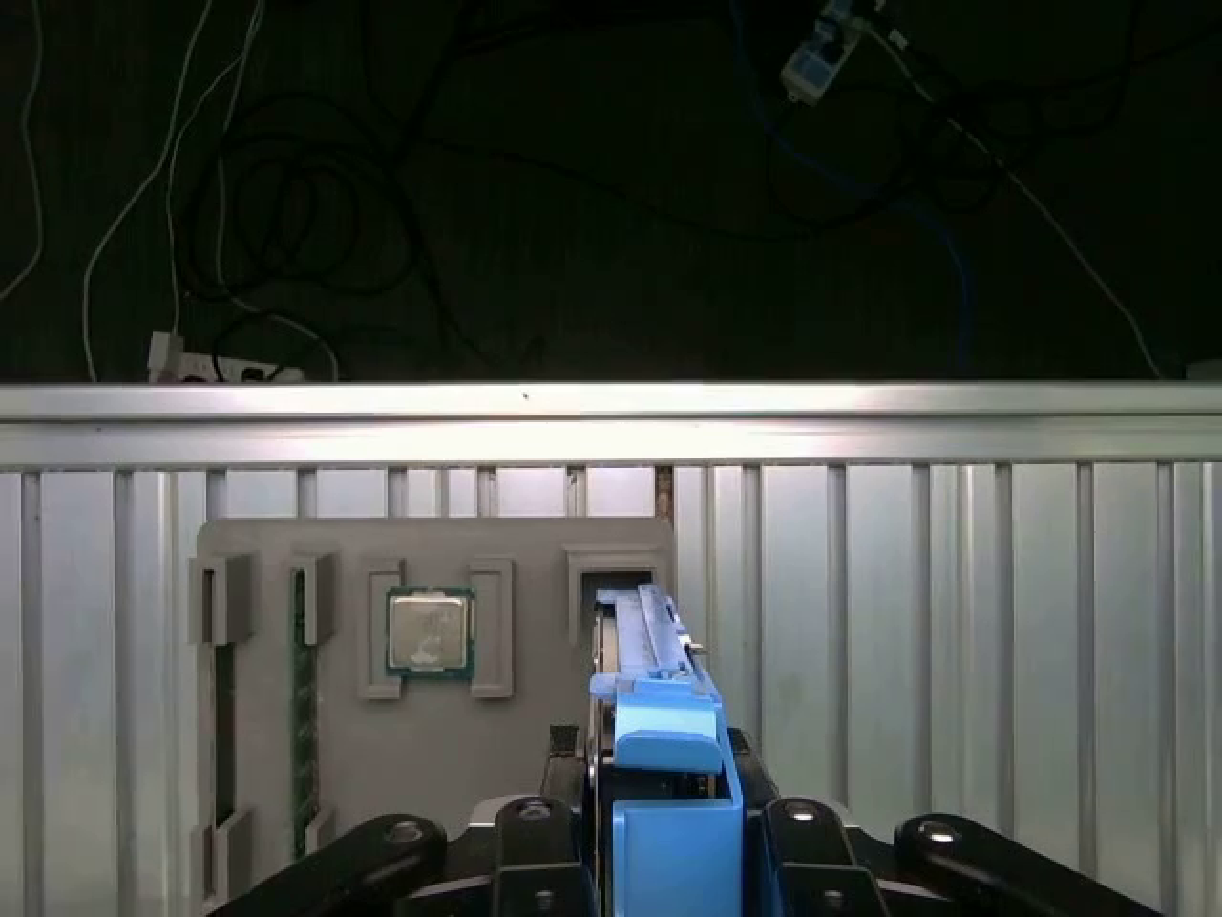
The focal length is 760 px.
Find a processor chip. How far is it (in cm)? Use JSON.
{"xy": [426, 635], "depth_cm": 31.8}
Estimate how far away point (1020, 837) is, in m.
0.352
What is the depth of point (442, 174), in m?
1.159
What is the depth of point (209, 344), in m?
1.153
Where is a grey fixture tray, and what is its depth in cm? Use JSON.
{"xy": [442, 765], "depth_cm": 33.0}
